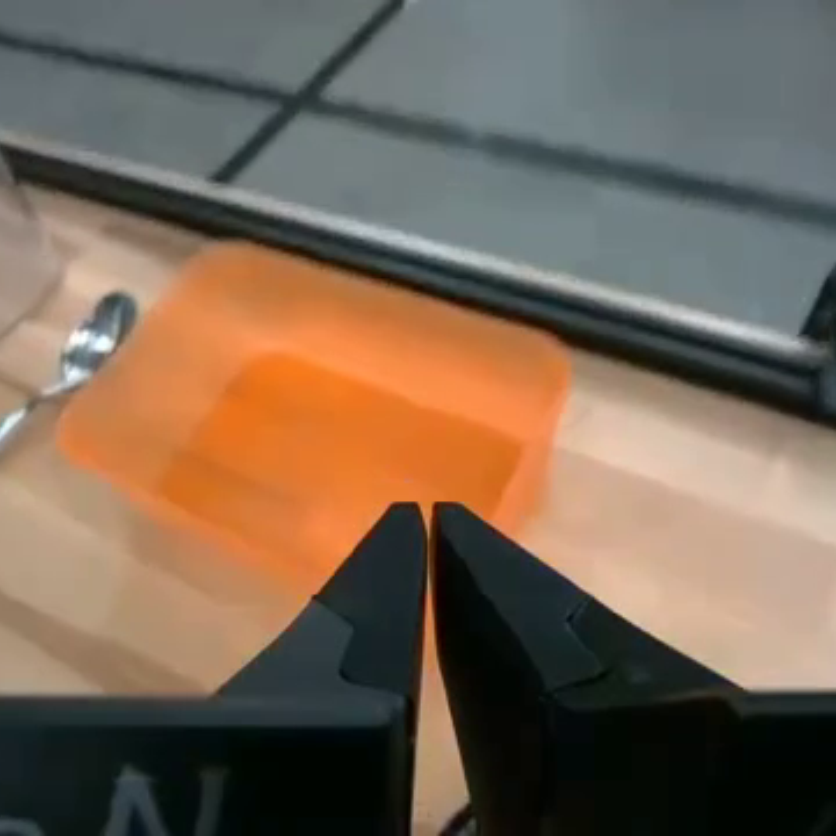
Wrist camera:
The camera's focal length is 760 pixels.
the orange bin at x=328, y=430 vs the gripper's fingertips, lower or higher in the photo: higher
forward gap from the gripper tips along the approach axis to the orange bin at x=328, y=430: 242 mm
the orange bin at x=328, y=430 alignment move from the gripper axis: 30 mm to the left, then 81 mm down
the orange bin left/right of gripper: left
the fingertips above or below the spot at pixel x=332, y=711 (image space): above
